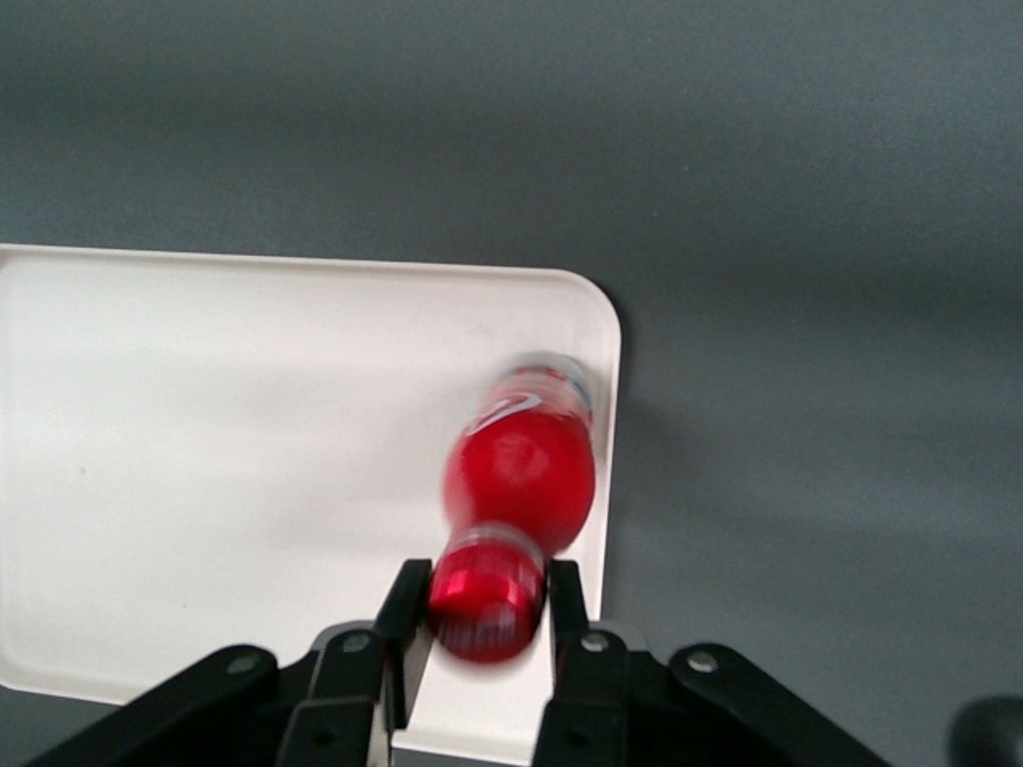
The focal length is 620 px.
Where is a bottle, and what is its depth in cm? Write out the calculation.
Position in the image: (520, 475)
Opposite edges: (444, 499), (585, 517)
Apparent size = sqrt((585 - 444)**2 + (517 - 499)**2) = 142 px
Actual size ~ 4.2 cm
Depth = focal length * actual size / apparent size = 620 * 4.2 / 142 = 18.3 cm
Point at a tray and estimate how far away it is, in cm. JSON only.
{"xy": [229, 427], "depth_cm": 34.3}
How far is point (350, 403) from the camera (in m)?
0.33
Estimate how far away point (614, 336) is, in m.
0.31
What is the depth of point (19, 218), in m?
0.35
